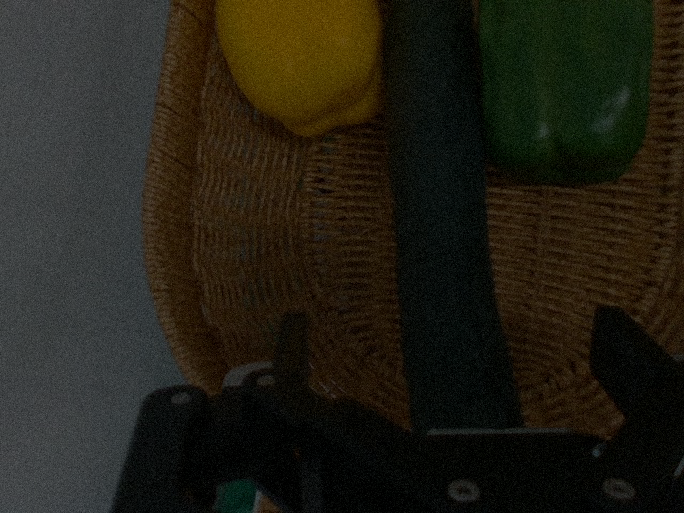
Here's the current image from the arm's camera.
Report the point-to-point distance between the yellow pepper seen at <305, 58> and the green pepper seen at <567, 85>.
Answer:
10.3 centimeters.
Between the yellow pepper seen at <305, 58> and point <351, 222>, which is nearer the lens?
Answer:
The yellow pepper seen at <305, 58>.
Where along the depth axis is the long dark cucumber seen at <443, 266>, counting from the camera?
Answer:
21.5 centimeters.
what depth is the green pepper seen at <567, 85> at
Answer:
23.4 centimeters.
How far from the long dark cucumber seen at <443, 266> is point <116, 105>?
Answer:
24.4 centimeters.
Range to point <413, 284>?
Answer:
21.9 centimeters.
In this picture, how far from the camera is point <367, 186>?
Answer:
31.4 centimeters.
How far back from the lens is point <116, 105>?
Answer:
37.3 centimeters.
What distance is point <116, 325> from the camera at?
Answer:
36.3 centimeters.
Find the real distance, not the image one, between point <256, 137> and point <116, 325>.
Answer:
13.6 centimeters.
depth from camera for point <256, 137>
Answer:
32.0 centimeters.
